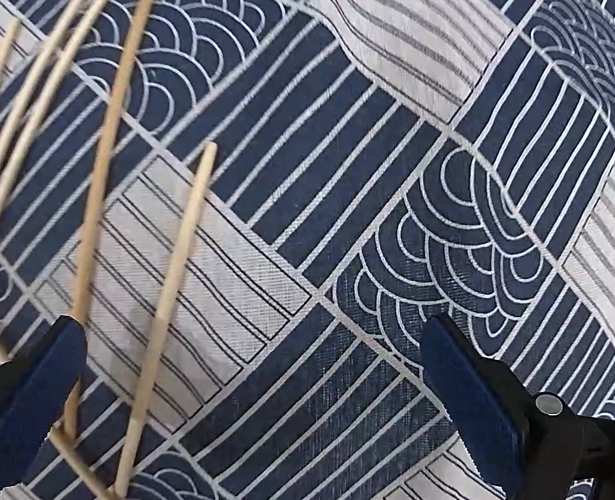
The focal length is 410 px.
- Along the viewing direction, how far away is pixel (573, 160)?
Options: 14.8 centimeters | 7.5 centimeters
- 14.8 centimeters
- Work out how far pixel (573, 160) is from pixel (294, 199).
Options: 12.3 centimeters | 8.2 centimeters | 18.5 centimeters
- 12.3 centimeters
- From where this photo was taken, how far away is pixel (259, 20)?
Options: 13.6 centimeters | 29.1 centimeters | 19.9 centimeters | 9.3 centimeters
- 13.6 centimeters
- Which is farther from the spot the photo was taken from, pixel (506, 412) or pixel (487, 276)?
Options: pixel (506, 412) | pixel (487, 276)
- pixel (487, 276)
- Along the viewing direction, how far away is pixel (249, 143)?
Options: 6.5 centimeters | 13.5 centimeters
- 13.5 centimeters
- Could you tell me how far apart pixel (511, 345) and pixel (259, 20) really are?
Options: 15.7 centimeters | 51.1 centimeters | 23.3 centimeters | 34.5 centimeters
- 15.7 centimeters
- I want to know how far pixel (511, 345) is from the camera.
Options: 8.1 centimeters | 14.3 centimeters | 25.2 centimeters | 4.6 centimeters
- 14.3 centimeters
